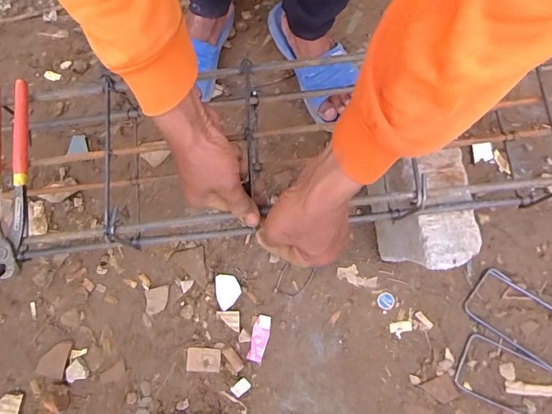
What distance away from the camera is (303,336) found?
63.9 cm

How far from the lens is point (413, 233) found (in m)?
0.51

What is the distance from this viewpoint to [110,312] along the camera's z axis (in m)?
0.64

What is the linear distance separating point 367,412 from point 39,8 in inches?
38.04

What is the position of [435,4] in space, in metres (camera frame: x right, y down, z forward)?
(0.089, -0.113, 0.222)

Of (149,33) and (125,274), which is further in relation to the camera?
(125,274)

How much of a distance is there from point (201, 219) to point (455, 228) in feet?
1.01

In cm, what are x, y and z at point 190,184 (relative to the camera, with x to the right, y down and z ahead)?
(-8.1, -2.1, 36.2)

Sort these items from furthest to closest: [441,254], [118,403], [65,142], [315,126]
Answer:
1. [65,142]
2. [118,403]
3. [441,254]
4. [315,126]

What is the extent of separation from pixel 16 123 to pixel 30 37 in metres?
0.46

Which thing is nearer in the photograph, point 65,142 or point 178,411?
point 178,411

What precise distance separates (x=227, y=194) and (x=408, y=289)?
42.5cm

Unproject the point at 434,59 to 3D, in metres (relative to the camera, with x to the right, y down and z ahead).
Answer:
(0.090, -0.083, 0.225)

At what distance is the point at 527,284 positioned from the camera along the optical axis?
666mm

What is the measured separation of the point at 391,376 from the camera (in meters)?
0.63

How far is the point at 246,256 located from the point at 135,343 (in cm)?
23.0

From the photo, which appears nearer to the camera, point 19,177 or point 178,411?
point 19,177

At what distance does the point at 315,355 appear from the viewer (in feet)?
2.07

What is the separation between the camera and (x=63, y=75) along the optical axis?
28.85 inches

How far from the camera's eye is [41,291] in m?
0.64

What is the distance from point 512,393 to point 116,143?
78.7cm

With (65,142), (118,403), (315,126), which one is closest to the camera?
(315,126)

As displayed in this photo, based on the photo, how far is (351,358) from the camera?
63.1cm
